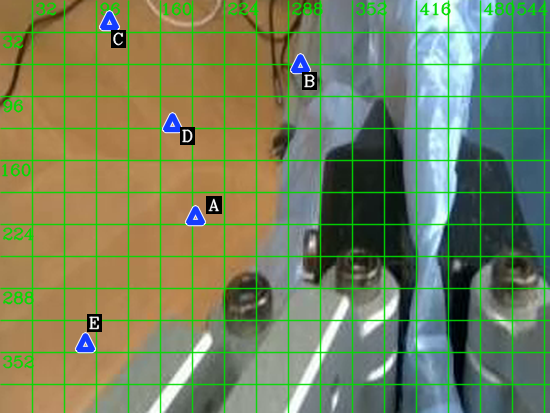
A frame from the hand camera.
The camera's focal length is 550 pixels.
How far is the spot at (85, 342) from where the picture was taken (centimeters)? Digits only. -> 85.1
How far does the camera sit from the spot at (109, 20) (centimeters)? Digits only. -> 110.7
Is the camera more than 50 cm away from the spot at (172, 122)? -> yes
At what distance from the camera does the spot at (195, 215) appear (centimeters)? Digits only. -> 96.5
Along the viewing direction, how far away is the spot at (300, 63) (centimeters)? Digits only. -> 109.4
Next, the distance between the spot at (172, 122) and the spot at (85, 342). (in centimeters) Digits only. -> 32.8
